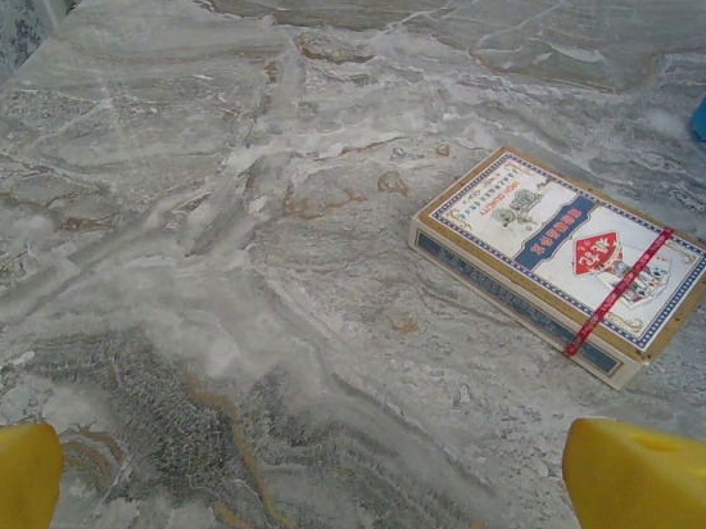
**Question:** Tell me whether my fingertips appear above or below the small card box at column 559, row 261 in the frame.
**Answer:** Below.

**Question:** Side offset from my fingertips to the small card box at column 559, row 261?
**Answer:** Right: 86 millimeters.

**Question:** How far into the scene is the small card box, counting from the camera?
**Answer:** 172 millimeters.

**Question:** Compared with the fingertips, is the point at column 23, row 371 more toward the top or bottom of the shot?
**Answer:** Top.

